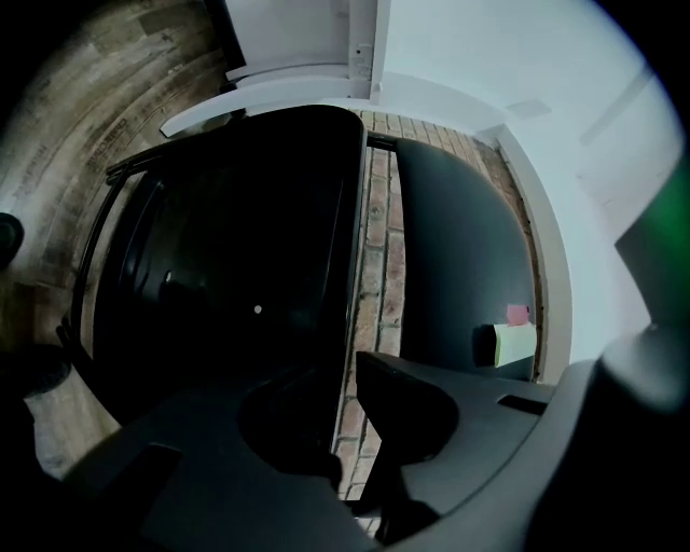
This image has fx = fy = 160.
[request] Guess how far the surface at (377, 323) is from the lens. Measure in centimeters.
[reply] Approximately 35.2cm.
[request] Which has the larger distance to the camera, the surface at (368, 320) or the surface at (458, 155)?
[reply] The surface at (458, 155) is further away.
[request] Which of these two is further from the camera: the surface at (429, 135), the surface at (372, 195)?
[reply] That would be the surface at (429, 135).
